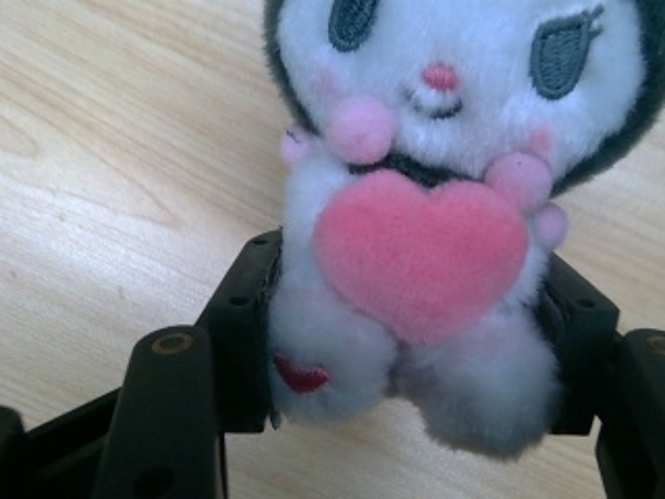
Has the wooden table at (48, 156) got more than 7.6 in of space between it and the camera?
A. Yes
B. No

B

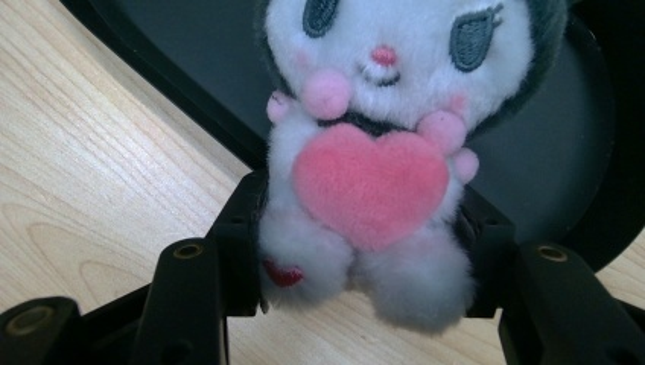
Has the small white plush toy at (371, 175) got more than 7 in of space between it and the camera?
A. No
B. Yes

A

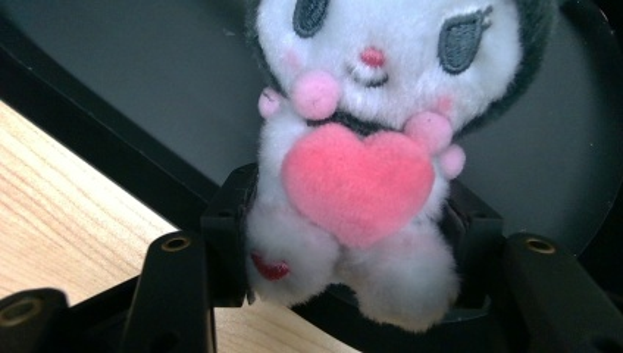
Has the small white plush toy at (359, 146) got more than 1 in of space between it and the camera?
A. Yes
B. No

A

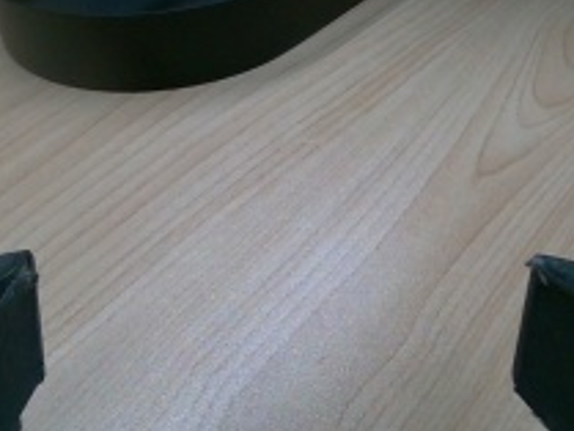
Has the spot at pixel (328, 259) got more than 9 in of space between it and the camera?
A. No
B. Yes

A

